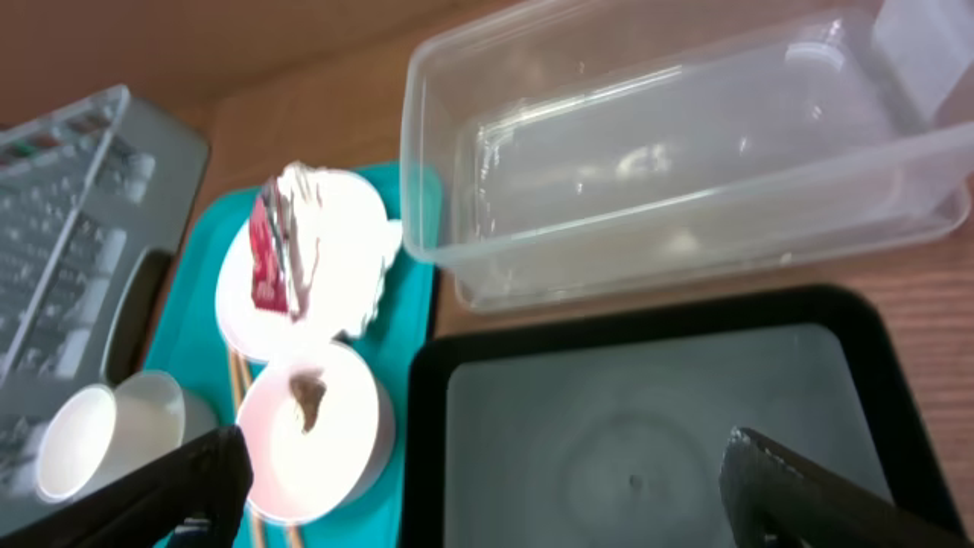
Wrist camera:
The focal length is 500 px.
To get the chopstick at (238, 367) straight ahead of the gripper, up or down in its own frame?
Shift down.
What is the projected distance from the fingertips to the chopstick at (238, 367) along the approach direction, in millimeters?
290 millimeters from the fingertips.
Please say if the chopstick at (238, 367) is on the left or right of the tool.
left
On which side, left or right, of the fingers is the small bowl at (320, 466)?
My answer: left.
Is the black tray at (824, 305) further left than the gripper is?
No.
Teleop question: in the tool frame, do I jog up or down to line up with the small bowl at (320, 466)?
It's down in the gripper's frame.
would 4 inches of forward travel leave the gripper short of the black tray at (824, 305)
Yes.
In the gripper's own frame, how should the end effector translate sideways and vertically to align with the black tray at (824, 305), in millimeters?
Shift 188 millimeters right and 58 millimeters down.
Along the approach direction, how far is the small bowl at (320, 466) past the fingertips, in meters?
The small bowl at (320, 466): 0.180 meters.
